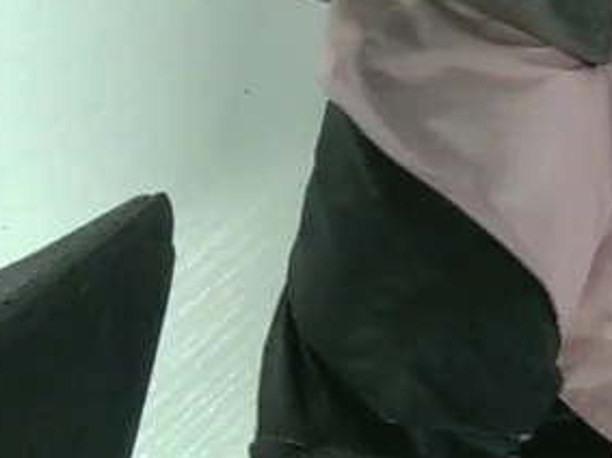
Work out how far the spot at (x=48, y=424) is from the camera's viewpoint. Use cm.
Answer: Estimated at 10.9 cm.
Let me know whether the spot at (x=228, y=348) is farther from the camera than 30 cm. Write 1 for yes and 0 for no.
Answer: 0
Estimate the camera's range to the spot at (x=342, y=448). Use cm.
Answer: Roughly 17.4 cm from the viewpoint.
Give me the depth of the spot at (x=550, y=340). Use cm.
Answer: That's 17.3 cm.
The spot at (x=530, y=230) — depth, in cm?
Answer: I'd estimate 16.4 cm.
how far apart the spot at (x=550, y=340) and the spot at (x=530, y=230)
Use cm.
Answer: They're about 2.5 cm apart.
